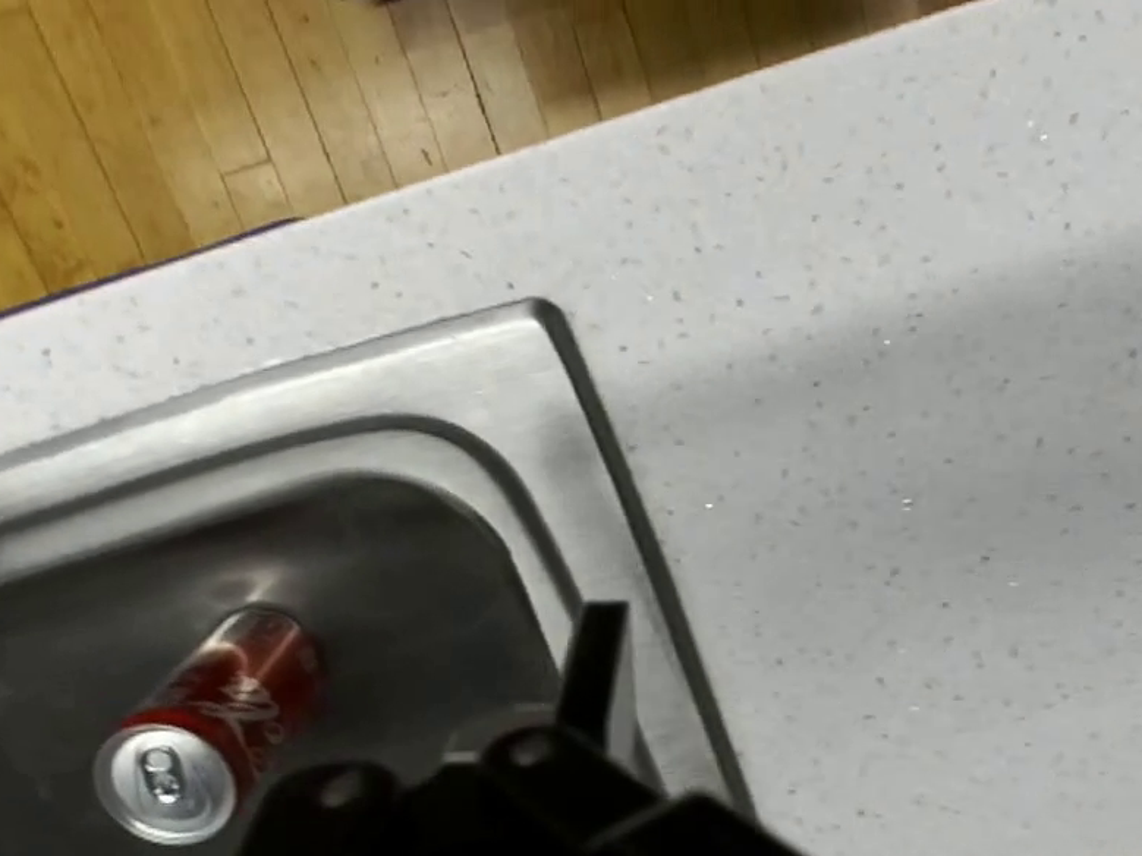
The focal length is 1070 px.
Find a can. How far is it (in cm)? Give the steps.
Position in the image: (189, 749)
Edge pixels: (122, 825), (309, 635)
Span in pixels = sqrt((309 - 122)^2 + (825 - 635)^2) = 267 px
True span ≈ 11.1 cm
Depth = focal length * true span / span in pixels = 1070 * 11.1 / 267 = 44.5 cm
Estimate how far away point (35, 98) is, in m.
1.123
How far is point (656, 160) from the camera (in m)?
0.324
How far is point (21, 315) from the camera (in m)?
0.339
